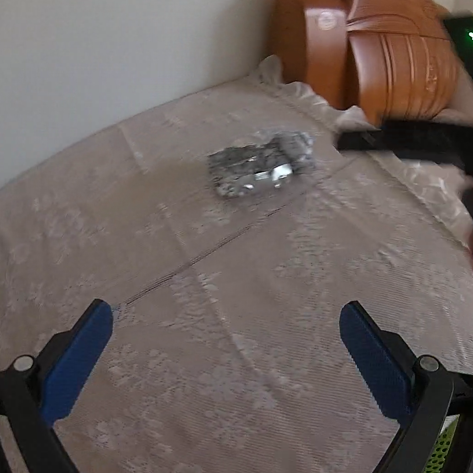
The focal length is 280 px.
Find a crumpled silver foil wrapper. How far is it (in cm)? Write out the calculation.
Pixel: (262, 169)
Edges: (211, 180), (311, 149)
Size in pixels = sqrt((311 - 211)^2 + (180 - 149)^2) = 105 px
True size ≈ 11.5 cm
Depth = focal length * true size / size in pixels = 280 * 11.5 / 105 = 30.7 cm
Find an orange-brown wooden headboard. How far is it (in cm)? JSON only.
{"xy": [377, 49], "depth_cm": 49.5}
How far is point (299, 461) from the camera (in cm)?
15.9
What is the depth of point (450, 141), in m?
0.104
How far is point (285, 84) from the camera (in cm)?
46.0
